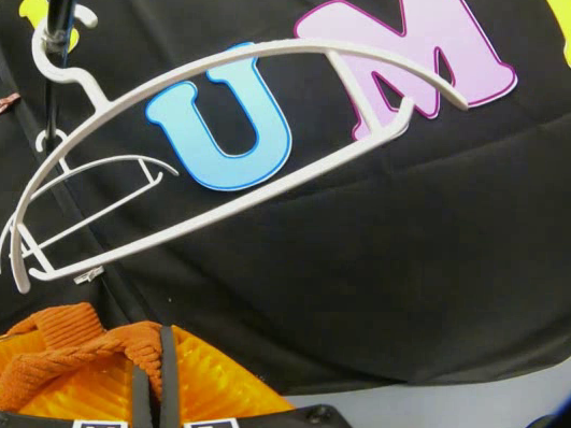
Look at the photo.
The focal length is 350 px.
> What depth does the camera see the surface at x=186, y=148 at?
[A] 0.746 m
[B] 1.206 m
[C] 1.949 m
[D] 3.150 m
[A]
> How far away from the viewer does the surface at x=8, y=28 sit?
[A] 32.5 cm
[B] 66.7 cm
[B]
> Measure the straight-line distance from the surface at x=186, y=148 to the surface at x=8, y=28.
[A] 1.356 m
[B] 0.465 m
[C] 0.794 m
[C]
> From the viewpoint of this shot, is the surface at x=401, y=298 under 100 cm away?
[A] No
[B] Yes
[B]
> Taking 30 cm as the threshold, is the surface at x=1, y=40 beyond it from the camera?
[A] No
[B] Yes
[B]
